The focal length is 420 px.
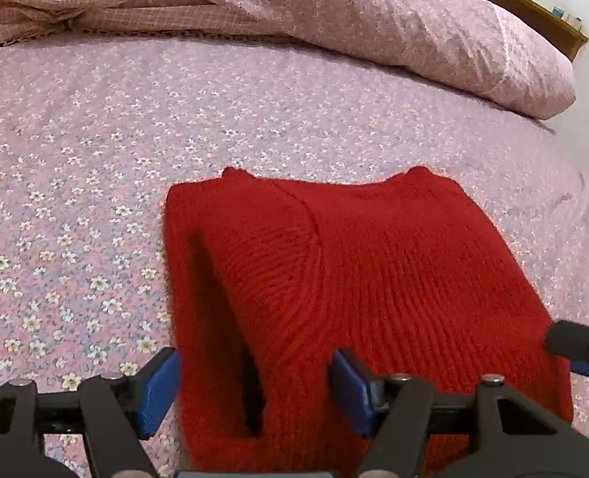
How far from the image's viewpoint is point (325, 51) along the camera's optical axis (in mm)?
659

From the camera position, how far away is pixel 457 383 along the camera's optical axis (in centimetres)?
15.7

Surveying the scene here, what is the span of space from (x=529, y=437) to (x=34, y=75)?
534 millimetres

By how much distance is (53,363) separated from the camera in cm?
19.1

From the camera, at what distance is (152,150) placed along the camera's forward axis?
35.2 centimetres

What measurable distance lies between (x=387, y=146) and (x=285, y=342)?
381 millimetres

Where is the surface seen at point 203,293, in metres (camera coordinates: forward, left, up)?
(0.232, 0.052, -0.031)

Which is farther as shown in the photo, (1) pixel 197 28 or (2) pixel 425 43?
(2) pixel 425 43

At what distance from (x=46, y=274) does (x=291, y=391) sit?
0.18 meters

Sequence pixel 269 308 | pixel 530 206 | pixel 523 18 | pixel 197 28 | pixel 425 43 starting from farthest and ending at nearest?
pixel 523 18 → pixel 425 43 → pixel 197 28 → pixel 530 206 → pixel 269 308

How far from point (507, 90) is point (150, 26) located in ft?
2.24

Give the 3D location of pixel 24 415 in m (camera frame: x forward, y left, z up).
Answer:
(0.069, 0.057, -0.037)

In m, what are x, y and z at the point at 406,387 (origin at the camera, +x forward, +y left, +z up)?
(0.097, -0.028, -0.036)

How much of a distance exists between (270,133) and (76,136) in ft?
0.64

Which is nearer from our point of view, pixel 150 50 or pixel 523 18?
pixel 150 50

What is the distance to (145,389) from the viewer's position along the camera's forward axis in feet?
0.32

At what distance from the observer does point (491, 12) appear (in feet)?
2.62

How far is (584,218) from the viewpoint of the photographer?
0.52 meters

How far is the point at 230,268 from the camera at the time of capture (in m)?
0.20

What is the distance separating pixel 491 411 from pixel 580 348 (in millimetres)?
126

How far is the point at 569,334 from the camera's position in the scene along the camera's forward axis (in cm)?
17.0

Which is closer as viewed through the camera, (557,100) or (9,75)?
(9,75)

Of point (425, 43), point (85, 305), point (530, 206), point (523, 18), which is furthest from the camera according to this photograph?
point (523, 18)
